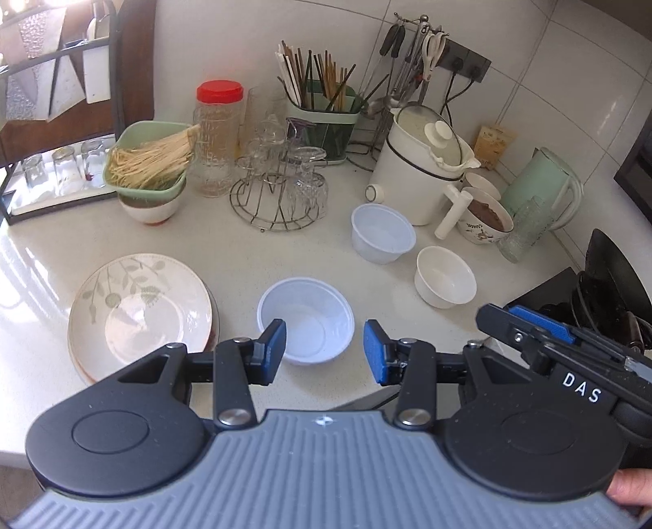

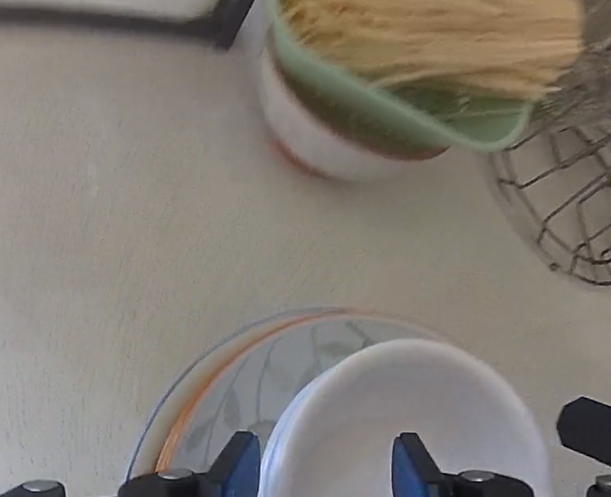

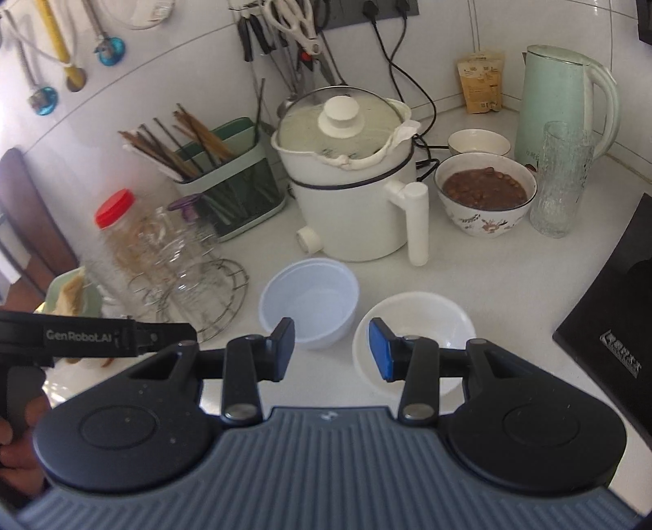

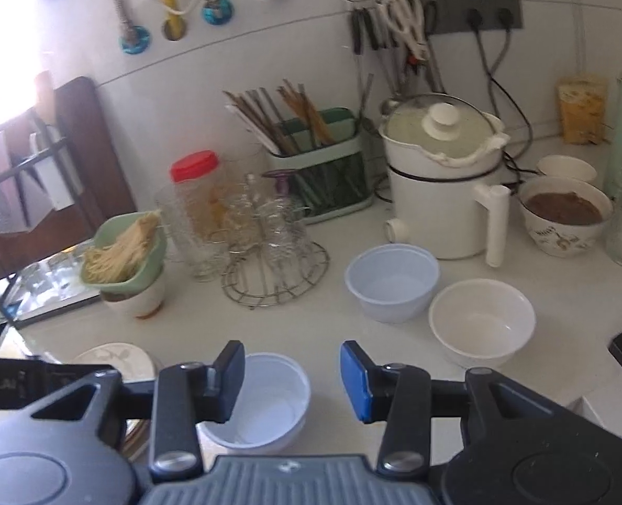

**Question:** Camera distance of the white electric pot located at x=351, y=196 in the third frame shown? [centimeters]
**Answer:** 33.0 centimeters.

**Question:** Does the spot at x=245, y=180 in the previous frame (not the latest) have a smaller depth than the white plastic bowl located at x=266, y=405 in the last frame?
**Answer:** No.

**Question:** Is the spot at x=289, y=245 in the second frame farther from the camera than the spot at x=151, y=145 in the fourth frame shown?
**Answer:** No.

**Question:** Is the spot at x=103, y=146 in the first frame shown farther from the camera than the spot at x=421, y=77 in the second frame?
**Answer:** Yes.

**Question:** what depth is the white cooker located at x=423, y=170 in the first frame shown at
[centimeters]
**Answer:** 50.6 centimeters.

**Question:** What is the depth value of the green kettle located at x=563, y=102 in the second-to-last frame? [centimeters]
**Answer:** 32.1 centimeters.

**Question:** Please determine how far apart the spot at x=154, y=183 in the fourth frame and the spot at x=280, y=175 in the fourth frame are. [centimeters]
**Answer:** 28.1 centimeters.

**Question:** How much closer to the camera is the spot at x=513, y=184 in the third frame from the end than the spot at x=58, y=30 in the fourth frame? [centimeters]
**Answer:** 9.0 centimeters.

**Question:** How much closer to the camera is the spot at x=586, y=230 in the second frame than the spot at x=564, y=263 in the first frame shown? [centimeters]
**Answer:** 28.6 centimeters.

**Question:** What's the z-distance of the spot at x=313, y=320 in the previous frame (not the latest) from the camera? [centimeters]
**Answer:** 36.6 centimeters.

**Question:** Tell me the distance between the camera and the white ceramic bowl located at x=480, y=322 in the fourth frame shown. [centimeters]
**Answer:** 42.5 centimeters.

